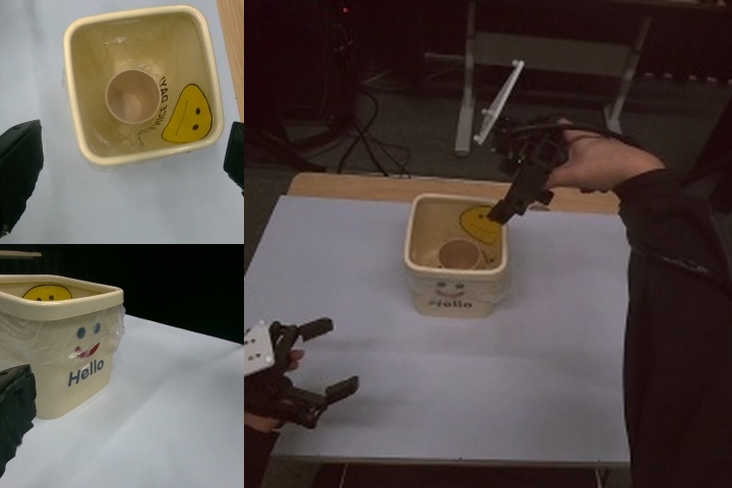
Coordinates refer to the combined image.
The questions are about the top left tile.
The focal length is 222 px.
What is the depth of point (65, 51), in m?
0.23
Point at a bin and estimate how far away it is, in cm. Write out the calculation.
Location: (140, 154)
Endpoints: (69, 96), (215, 70)
Size in pixels = √((215 − 69)² + (96 − 70)²) = 148 px
Physical size ≈ 15.8 cm
Distance = focal length × physical size / size in pixels = 222 × 15.8 / 148 = 23.7 cm
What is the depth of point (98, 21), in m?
0.23
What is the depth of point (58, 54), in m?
0.37
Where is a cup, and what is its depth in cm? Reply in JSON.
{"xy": [132, 96], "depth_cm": 36.9}
